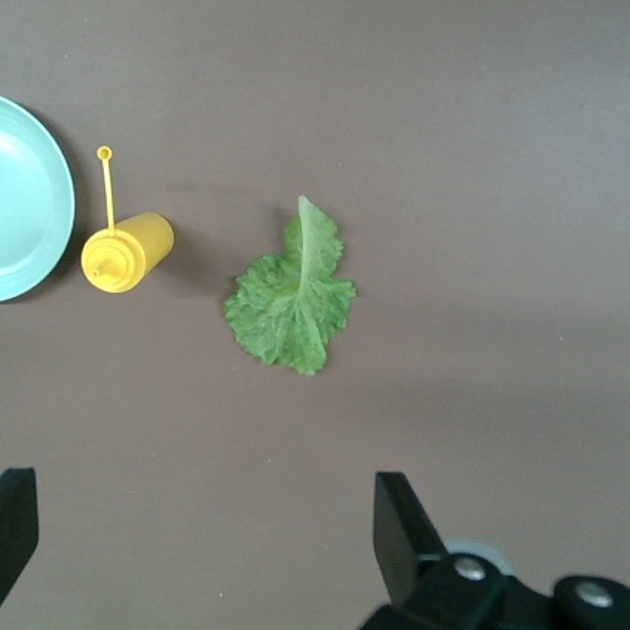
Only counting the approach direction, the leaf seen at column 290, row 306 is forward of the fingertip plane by 38.4 cm.
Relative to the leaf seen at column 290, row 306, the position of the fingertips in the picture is lower.
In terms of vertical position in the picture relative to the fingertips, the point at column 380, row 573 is further down.
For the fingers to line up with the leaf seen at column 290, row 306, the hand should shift 5.4 cm to the right.
